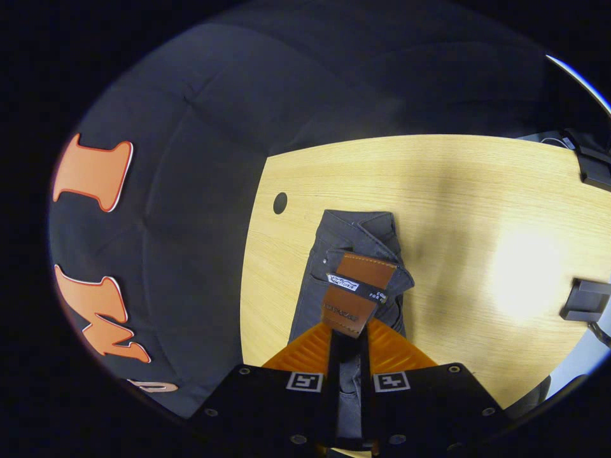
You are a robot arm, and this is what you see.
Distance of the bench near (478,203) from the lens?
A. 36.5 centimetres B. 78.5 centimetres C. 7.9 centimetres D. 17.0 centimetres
D.

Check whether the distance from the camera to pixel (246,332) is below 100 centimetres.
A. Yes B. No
A.

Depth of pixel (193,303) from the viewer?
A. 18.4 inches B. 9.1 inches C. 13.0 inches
A.

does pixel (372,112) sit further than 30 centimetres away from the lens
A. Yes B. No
A.

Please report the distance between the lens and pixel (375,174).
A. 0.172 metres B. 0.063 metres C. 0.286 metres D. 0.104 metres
C.

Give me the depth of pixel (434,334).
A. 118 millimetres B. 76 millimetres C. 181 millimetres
C.

